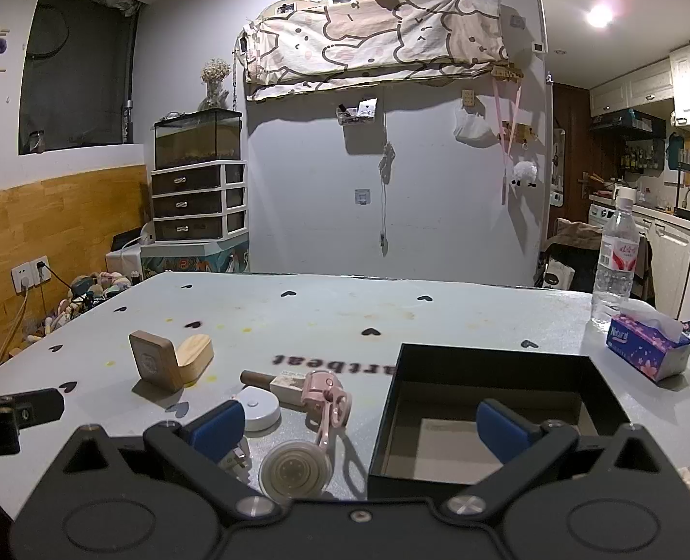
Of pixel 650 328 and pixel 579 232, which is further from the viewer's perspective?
pixel 579 232

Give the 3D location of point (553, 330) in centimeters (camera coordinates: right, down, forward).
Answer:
(32.5, 7.4, 49.3)

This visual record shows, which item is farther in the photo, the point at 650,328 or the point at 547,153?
the point at 547,153

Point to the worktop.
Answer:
(405, 316)

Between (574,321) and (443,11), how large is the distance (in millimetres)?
1120

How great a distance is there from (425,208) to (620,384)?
38.35 inches

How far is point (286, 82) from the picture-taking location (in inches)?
46.10

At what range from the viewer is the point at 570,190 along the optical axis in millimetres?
2764

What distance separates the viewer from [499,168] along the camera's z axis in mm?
1120

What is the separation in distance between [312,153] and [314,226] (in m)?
0.28

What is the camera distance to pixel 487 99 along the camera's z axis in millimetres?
1054

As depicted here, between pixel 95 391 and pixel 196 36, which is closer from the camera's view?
pixel 95 391

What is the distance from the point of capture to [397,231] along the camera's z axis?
1.28 metres

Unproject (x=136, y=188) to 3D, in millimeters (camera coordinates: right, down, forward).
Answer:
(-939, -433, 1403)

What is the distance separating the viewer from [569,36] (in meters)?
1.54

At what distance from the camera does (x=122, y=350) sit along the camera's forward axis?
464 millimetres

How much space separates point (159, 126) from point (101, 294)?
0.66 meters

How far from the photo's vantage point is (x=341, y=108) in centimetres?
117.2
